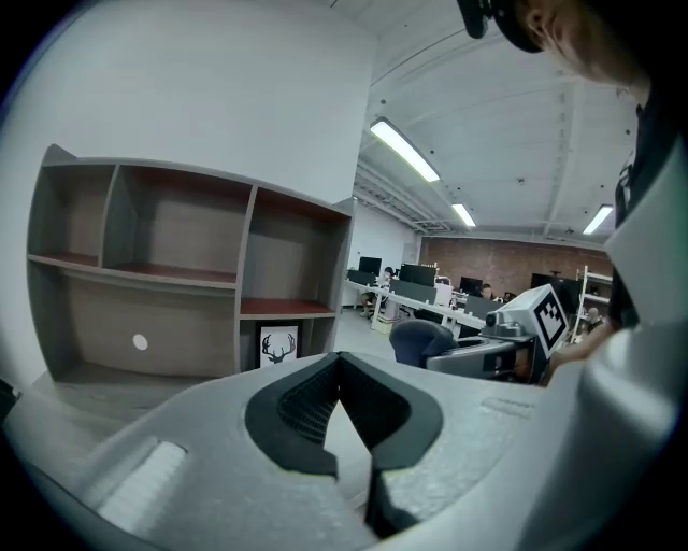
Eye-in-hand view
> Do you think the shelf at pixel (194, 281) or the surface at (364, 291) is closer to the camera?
the shelf at pixel (194, 281)
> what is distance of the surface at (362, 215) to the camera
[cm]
403 cm
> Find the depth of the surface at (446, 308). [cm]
198 cm
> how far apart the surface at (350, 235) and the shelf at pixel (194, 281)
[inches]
15 in
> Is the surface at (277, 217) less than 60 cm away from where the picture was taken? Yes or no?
yes
